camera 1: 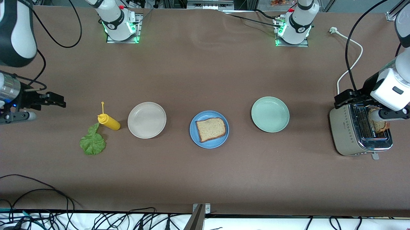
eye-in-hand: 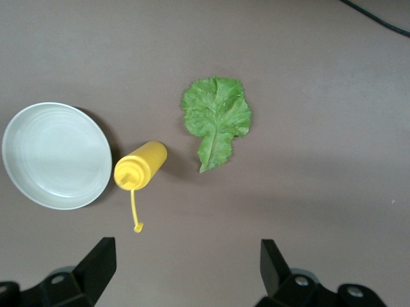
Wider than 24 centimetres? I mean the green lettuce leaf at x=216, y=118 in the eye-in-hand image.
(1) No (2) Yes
1
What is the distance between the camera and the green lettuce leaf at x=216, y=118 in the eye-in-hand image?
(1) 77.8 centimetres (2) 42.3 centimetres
2
